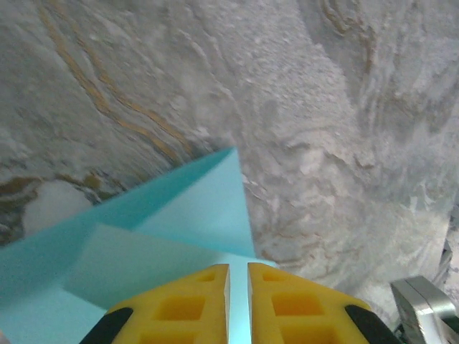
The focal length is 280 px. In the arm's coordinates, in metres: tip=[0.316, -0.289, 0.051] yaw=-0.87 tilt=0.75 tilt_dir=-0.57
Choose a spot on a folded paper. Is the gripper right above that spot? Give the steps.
Folded paper: pixel (165, 236)
Where the gripper would land: (190, 246)
Offset right in the image ≈ -0.010 m
Offset up in the image ≈ 0.007 m
Image right, in the arm's axes = (cos(yaw), sin(yaw)) = (cos(-0.87), sin(-0.87)) = (0.645, -0.764)
Image up, in the arm's axes = (-sin(yaw), cos(yaw)) = (0.764, 0.645)
Move = offset right × image right + offset up × image up = -0.010 × (0.645, -0.764) + 0.007 × (0.764, 0.645) = (-0.001, 0.012) m
New position = tip + move = (0.316, -0.289) + (-0.001, 0.012) = (0.315, -0.277) m
Distance to move = √((-0.001)² + 0.012²) = 0.012 m
Lined up (within 0.02 m)? 0.012 < 0.02, so yes
